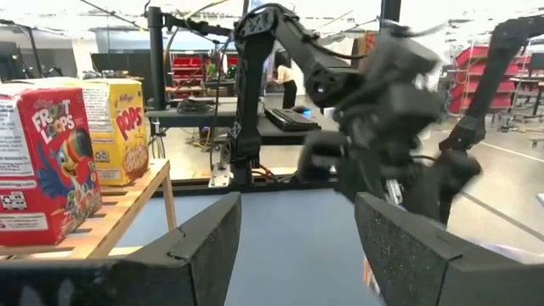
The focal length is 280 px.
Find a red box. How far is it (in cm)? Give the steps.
Pixel: (49, 188)
Edges: (50, 88), (50, 243)
Apparent span = 243 - 88 = 155 px
Real span ~ 12.2 cm
Depth = focal length * real span / apparent span = 280 * 12.2 / 155 = 22.0 cm
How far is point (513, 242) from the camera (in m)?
1.893
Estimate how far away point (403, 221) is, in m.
0.078
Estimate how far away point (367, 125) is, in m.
0.301
